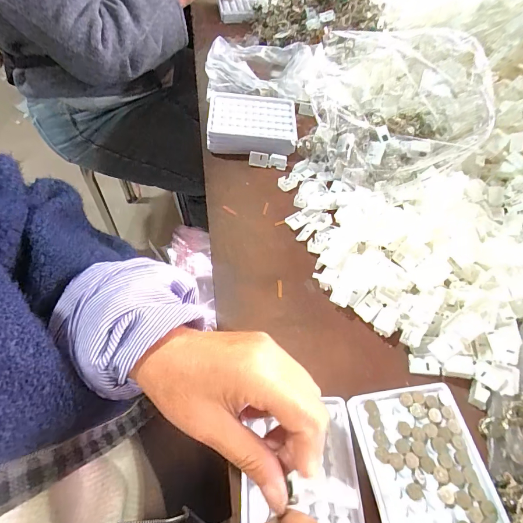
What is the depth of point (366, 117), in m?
0.489
